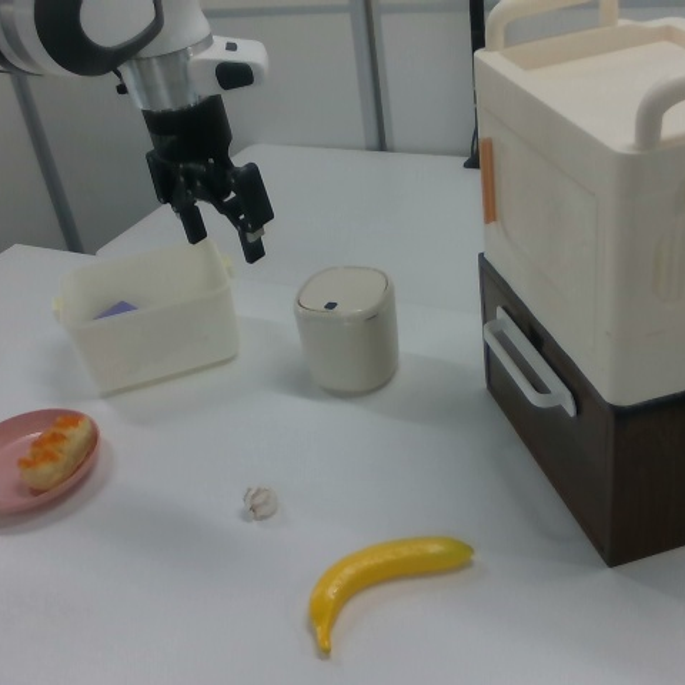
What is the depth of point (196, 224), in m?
0.92
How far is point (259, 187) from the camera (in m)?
0.82
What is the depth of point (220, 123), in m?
0.81
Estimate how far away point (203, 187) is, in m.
0.83
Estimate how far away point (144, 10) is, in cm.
69.0
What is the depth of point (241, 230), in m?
0.84
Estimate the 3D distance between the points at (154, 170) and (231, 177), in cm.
12.6
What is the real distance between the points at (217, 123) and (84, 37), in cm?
16.8
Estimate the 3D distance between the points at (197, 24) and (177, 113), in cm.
8.4
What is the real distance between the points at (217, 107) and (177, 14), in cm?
9.2
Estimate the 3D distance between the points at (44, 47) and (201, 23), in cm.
15.4
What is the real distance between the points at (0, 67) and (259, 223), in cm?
25.7
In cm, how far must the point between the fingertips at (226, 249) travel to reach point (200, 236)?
4.3
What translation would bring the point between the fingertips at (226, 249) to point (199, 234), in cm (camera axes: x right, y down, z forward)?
-3.2, -1.8, 2.3
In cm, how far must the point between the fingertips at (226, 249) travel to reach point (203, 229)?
4.5
